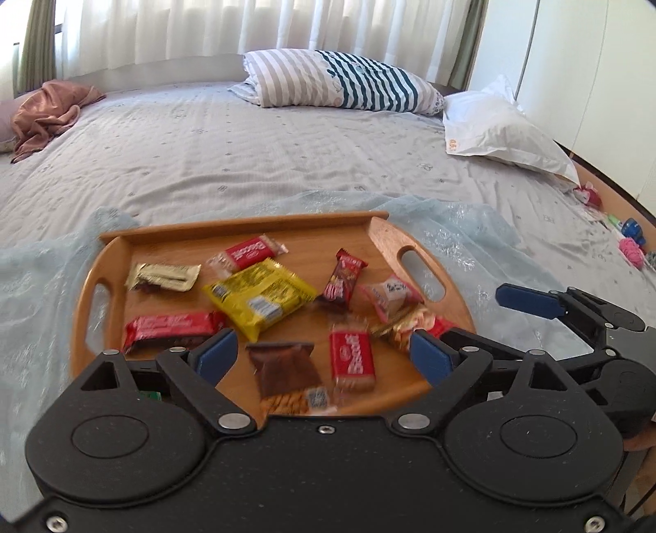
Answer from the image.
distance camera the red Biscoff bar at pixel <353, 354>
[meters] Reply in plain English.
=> The scene depth at the red Biscoff bar at pixel <353, 354> is 0.242 metres.
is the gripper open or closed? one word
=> Open
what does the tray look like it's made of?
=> The tray appears to be made of wood.
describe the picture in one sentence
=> A black gripper with blue pads is in front of a brown tray of assorted wrapped snacks, which sits on clear plastic on a bed with pillows behind it.
